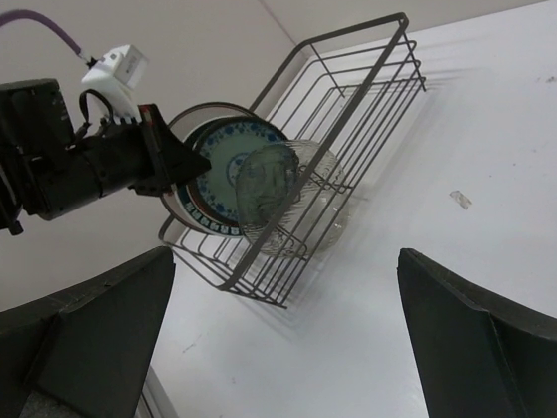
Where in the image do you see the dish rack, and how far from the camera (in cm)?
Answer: (360, 90), 44.3 centimetres
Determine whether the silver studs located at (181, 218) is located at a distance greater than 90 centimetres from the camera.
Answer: The camera can't see the silver studs from here.
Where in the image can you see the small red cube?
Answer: I can't tell, because I don't see any small red cube.
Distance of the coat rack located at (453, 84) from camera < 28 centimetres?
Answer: I can't see the coat rack here.
